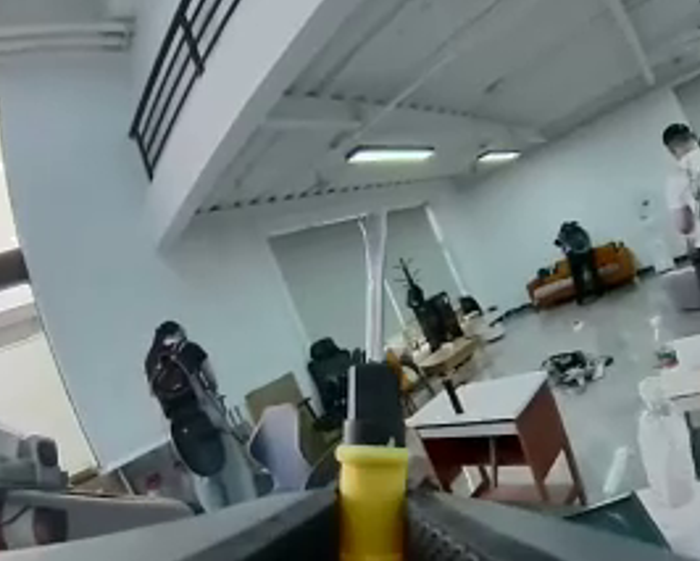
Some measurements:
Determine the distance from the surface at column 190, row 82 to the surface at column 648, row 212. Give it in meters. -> Best guess: 5.334 meters.
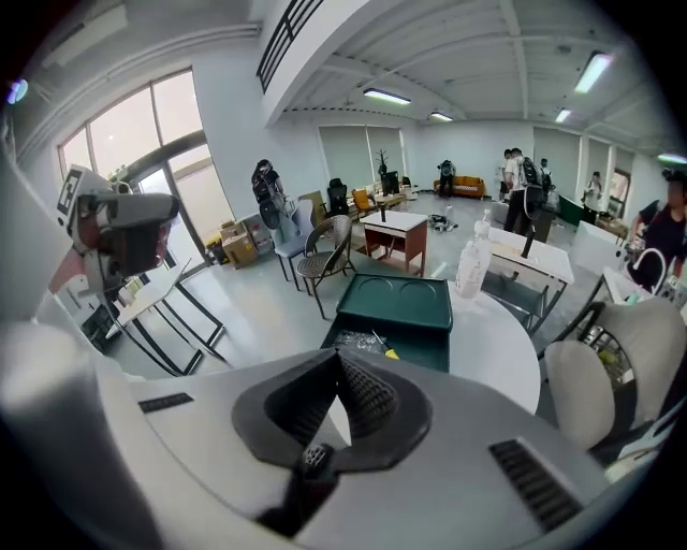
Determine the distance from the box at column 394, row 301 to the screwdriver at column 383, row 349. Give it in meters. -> Best guess: 0.109 meters.
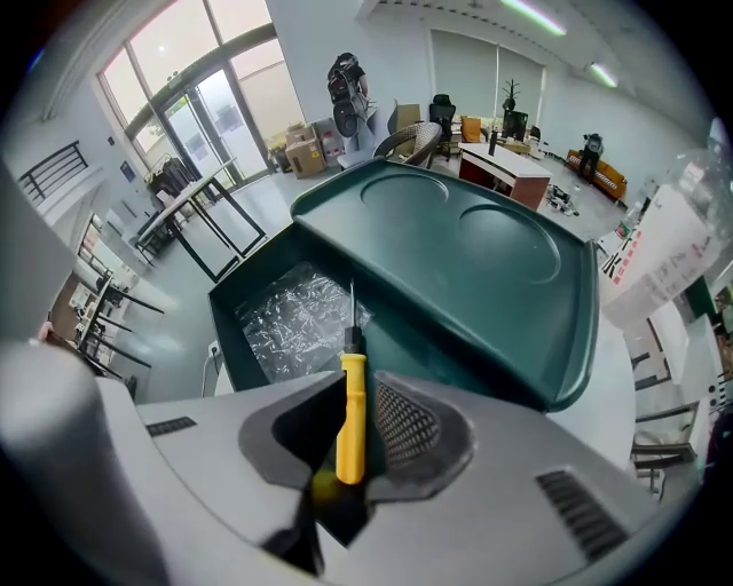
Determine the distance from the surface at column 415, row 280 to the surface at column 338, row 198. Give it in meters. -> Best guess: 0.118 meters.
